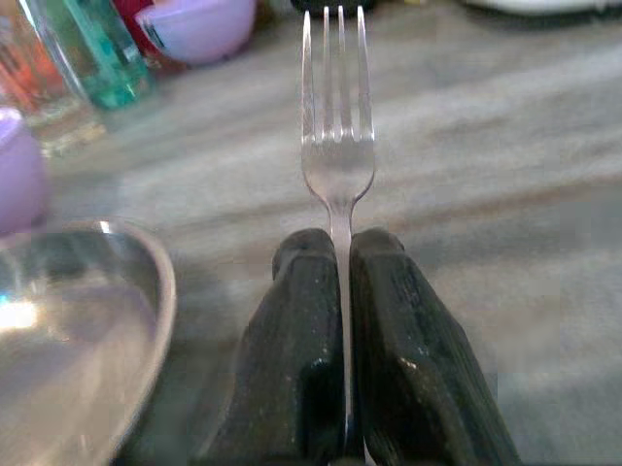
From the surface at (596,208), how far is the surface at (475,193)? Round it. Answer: 0.04 m.
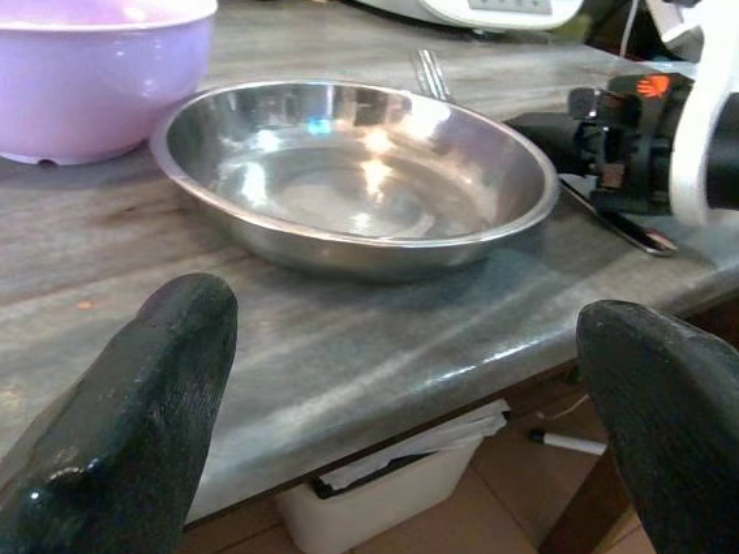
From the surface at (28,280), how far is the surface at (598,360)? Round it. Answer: 0.17 m.
